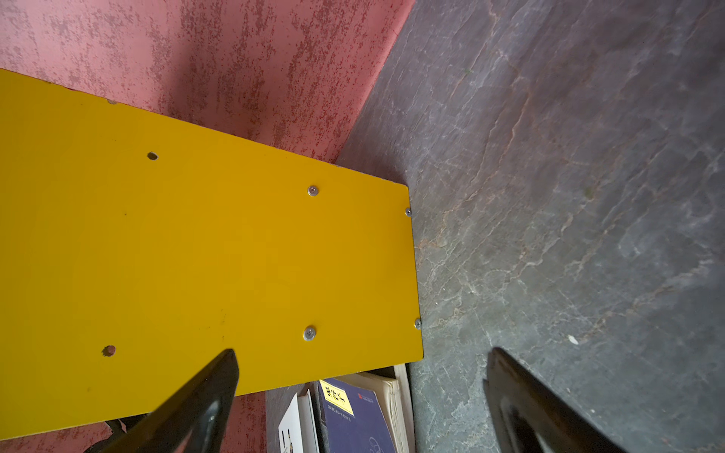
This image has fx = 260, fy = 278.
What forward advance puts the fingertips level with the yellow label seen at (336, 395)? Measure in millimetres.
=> 153 mm.
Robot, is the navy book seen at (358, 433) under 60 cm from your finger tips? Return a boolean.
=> True
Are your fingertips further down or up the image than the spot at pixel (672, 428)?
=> Up.
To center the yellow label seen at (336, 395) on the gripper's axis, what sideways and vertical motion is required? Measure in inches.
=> Left by 1.1 in / down by 10.9 in.
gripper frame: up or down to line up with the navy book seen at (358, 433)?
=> Down.
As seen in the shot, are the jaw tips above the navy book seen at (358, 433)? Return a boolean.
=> True.
